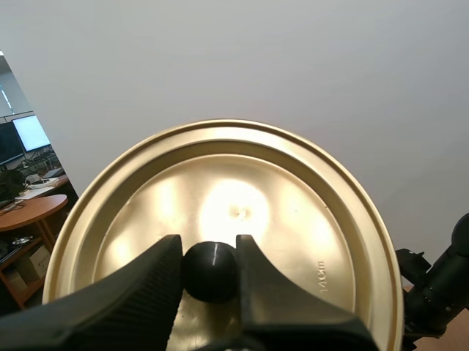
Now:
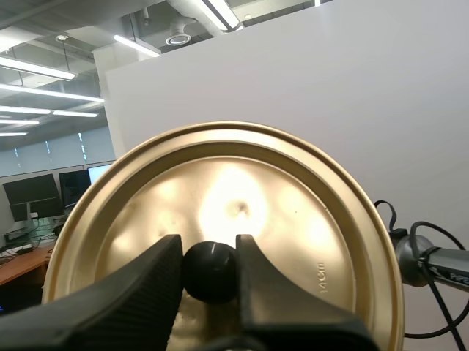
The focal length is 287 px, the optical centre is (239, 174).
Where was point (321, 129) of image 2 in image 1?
[279, 66]
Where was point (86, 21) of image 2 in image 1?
out of view
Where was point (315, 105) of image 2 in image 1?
[272, 35]
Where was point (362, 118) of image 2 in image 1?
[328, 51]
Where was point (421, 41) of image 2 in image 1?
out of view
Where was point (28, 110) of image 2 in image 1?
out of view
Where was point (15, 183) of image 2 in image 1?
out of view
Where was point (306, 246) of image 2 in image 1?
moved
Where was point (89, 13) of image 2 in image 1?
out of view
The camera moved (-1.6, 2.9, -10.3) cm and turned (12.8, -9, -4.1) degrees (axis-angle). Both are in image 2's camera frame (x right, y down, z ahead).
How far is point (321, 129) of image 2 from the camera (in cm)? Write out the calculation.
Same point in image 1: (279, 66)
Lens distortion: small
Without the rotation = (279, 66) rotated by (-12.8, 9, 4.1) degrees = (328, 137)
Parallax in y = 137 - 129 = 8 px, too small to triangulate
Estimated depth ≈ 61.6 cm
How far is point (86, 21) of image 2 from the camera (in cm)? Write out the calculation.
Same point in image 1: out of view, so can't triangulate
Estimated depth ≈ 220.0 cm
